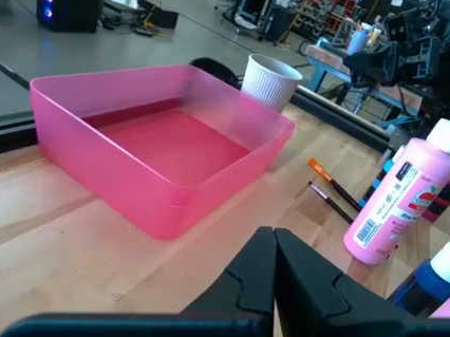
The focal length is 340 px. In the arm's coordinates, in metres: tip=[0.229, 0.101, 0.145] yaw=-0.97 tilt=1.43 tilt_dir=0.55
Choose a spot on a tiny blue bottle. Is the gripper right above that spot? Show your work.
Tiny blue bottle: at (444, 272)
Going straight down, the gripper lands: below the picture
Gap right in the picture ≈ 0.170 m
Gap up in the picture ≈ 0.108 m
Picture right, in the arm's axes = (cos(yaw), sin(yaw)) = (cos(-0.97), sin(-0.97)) = (0.565, -0.825)
Picture up, in the arm's axes = (-sin(yaw), cos(yaw)) = (0.825, 0.565)
Move = gap right · picture right + gap up · picture up = 0.170 · (0.565, -0.825) + 0.108 · (0.825, 0.565) = (0.185, -0.079) m
Goal = tip + move = (0.229, 0.101) + (0.185, -0.079) = (0.414, 0.022) m
Length of the move = √(0.185² + (-0.079)²) = 0.201 m
Lined up (within 0.02 m)? 0.201 ≥ 0.02, so no
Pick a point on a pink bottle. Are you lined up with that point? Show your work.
Pink bottle: at (425, 167)
Going straight down, the gripper lands: below the picture
Gap right in the picture ≈ 0.168 m
Gap up in the picture ≈ 0.196 m
Picture right, in the arm's axes = (cos(yaw), sin(yaw)) = (cos(-0.97), sin(-0.97)) = (0.565, -0.825)
Picture up, in the arm's axes = (-sin(yaw), cos(yaw)) = (0.825, 0.565)
Move = gap right · picture right + gap up · picture up = 0.168 · (0.565, -0.825) + 0.196 · (0.825, 0.565) = (0.257, -0.028) m
Goal = tip + move = (0.229, 0.101) + (0.257, -0.028) = (0.486, 0.073) m
Length of the move = √(0.257² + (-0.028)²) = 0.259 m
Lined up (within 0.02 m)? 0.259 ≥ 0.02, so no
